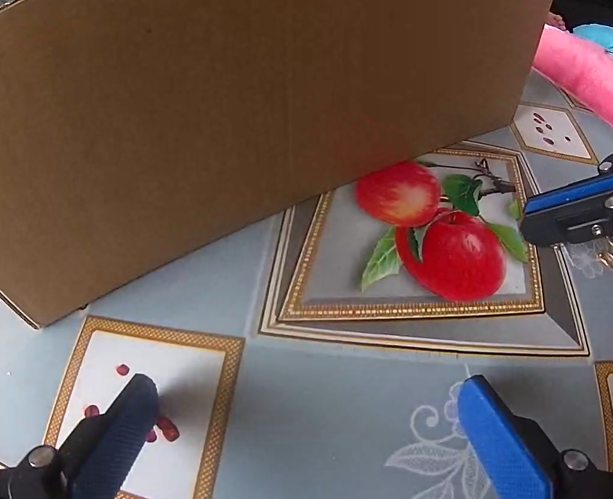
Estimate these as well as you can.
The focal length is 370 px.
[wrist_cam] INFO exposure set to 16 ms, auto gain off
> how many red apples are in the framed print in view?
There are two red apples in the print.
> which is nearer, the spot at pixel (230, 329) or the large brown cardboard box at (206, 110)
The large brown cardboard box at (206, 110)
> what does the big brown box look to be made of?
It looks like cardboard.
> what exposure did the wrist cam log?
16 ms
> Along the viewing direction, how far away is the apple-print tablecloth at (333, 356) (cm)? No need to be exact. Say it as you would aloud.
Twelve centimetres
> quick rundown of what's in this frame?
A big brown cardboard box sits on a grey-blue tablecloth printed with fruit and framed squares, with blue and black gripper fingers at the bottom and a pink item at the upper right.
